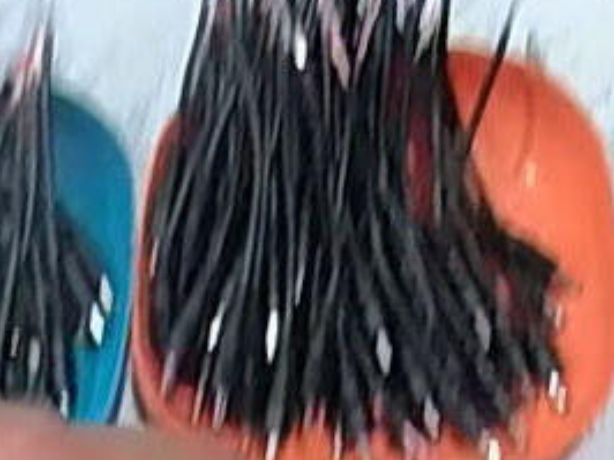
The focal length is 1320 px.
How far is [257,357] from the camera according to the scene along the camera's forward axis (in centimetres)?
37.5

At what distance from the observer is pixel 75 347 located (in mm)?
395

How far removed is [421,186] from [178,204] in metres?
0.072

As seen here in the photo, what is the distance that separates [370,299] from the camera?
1.252ft

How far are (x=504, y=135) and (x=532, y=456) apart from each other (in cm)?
10.7

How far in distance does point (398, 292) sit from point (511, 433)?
0.051m

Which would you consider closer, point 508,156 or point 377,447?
point 377,447

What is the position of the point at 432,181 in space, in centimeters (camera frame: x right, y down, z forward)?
(3.8, -1.5, 39.6)

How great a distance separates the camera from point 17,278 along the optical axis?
397 mm

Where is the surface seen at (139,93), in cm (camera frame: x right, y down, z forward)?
(-5.5, -4.5, 44.2)

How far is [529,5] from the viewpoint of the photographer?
0.449 metres

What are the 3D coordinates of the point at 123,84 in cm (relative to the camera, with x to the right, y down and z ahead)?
(-6.1, -4.9, 44.6)

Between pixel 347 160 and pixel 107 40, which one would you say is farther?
pixel 107 40

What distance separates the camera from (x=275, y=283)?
0.379 m

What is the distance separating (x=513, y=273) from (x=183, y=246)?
0.320 feet

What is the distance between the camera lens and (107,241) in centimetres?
40.4

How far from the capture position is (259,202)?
15.09 inches

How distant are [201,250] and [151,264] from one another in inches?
0.61

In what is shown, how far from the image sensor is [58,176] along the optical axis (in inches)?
16.02

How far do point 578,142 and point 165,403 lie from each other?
0.479 feet
